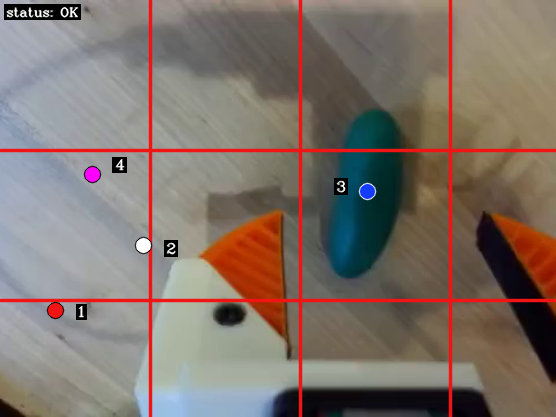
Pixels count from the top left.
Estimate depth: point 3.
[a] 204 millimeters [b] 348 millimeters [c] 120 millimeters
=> [a]
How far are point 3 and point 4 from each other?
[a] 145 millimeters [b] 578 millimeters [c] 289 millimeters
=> [a]
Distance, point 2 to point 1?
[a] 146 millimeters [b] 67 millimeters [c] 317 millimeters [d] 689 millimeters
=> [b]
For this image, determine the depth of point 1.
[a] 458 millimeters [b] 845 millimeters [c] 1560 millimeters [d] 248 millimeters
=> [d]
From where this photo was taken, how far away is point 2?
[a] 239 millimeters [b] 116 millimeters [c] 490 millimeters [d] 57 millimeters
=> [a]
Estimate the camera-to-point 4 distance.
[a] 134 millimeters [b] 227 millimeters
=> [b]
